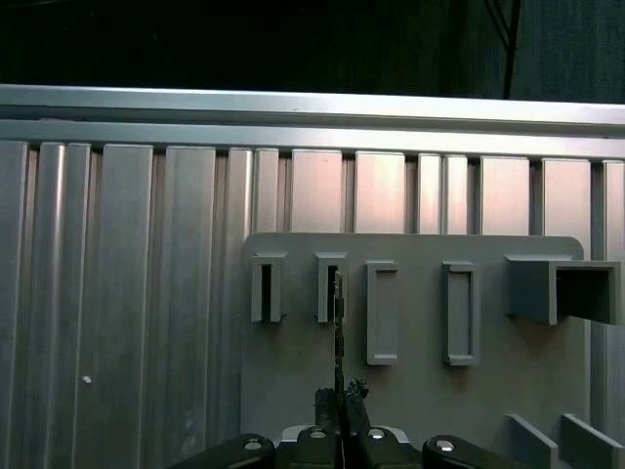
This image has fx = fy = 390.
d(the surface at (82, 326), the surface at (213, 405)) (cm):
9.4
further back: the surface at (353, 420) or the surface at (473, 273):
surface at (473, 273)
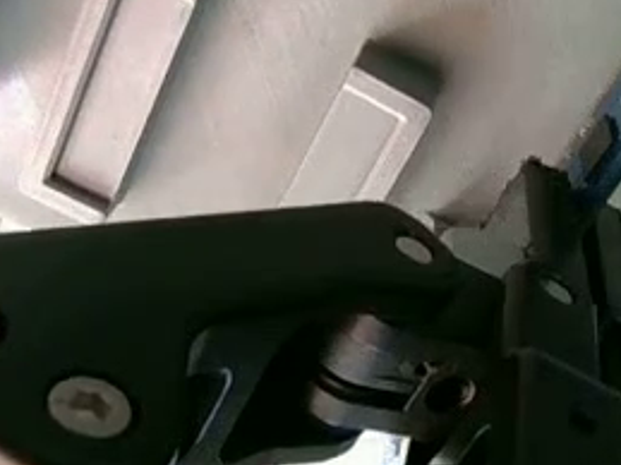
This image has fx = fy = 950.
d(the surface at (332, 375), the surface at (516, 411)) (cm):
3.5
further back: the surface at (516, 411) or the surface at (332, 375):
surface at (332, 375)
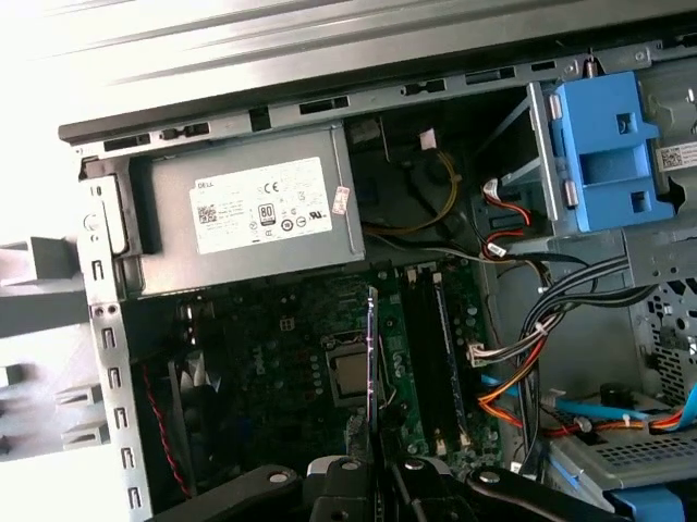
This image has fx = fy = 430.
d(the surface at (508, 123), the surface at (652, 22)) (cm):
8.8
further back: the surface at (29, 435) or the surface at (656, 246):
surface at (29, 435)
